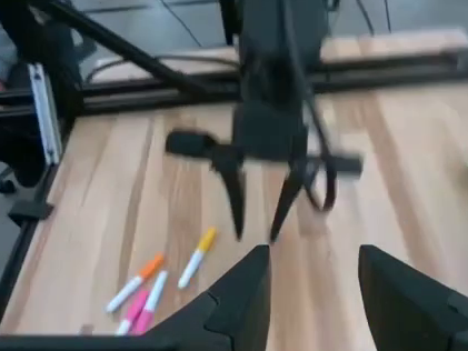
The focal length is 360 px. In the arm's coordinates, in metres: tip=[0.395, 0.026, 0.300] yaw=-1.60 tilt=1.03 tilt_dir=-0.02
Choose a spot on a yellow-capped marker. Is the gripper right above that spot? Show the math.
Yellow-capped marker: at (206, 242)
Spot straight below the gripper: below the image
Gap right in the image ~ -0.110 m
Gap up in the image ~ 0.187 m
Image right, in the arm's axes = (cos(yaw), sin(yaw)) = (cos(-1.60), sin(-1.60)) = (-0.029, -1.000)
Image up, in the arm's axes = (-sin(yaw), cos(yaw)) = (1.000, -0.029)
Move = gap right * image right + gap up * image up = -0.110 * (-0.029, -1.000) + 0.187 * (1.000, -0.029) = (0.190, 0.105) m
Goal = tip + move = (0.395, 0.026) + (0.190, 0.105) = (0.585, 0.131) m
Length of the move = sqrt(0.190**2 + 0.105**2) = 0.217 m
Lined up (within 0.02 m)? 0.217 >= 0.02, so no
